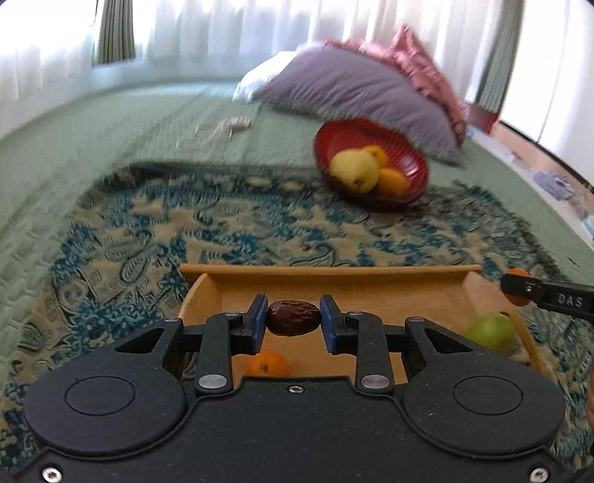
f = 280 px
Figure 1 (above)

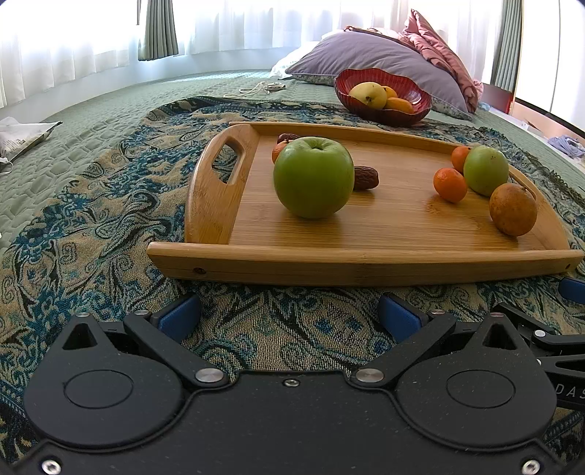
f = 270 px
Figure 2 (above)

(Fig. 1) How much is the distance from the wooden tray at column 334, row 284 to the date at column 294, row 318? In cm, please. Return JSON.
{"result_cm": 16.6}
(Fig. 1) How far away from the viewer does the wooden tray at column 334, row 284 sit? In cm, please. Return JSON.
{"result_cm": 28.6}
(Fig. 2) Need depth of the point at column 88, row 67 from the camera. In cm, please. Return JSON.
{"result_cm": 84.2}
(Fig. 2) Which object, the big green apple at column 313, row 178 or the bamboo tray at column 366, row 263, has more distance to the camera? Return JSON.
{"result": "big green apple"}
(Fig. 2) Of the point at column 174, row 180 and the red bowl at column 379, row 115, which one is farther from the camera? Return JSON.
{"result": "red bowl at column 379, row 115"}
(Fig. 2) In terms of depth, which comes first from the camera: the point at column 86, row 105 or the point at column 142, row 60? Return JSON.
{"result": "point at column 86, row 105"}
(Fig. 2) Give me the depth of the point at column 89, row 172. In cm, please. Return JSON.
{"result_cm": 26.4}
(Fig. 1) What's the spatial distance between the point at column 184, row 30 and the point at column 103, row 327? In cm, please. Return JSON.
{"result_cm": 152.9}
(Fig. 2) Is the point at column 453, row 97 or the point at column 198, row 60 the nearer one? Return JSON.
{"result": "point at column 453, row 97"}
